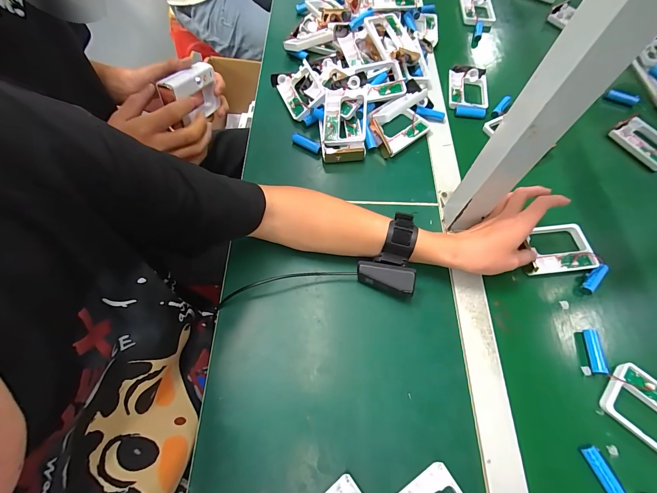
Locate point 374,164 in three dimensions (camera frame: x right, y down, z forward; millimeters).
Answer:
(74, -131, 493)

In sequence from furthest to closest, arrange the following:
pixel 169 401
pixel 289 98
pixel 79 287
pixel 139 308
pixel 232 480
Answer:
pixel 289 98 > pixel 169 401 > pixel 232 480 > pixel 139 308 > pixel 79 287

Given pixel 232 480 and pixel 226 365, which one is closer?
pixel 232 480

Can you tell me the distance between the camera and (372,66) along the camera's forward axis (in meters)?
0.545

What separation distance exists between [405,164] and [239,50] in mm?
935

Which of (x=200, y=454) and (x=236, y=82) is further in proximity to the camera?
(x=236, y=82)

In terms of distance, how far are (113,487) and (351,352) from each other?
9.54 inches

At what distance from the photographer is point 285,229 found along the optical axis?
368mm

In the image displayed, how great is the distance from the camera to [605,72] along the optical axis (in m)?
0.225

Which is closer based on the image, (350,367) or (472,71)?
(350,367)

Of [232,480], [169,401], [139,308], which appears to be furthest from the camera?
[169,401]

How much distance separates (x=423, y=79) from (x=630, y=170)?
39.2 centimetres

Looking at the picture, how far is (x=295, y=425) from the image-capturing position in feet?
1.073

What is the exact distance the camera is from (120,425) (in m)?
0.274

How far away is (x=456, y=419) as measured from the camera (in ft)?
1.065

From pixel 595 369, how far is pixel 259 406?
0.394 meters

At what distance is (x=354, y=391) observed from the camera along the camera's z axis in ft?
1.112

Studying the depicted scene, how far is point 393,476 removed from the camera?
0.991ft

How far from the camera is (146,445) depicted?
11.10 inches

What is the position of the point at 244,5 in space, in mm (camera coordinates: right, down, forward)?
(-287, -824, 1055)

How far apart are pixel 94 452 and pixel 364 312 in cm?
28.6

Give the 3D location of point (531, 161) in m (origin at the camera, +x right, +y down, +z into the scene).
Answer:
(0.204, -0.085, 0.313)

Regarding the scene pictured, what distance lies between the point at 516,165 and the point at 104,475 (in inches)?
18.49
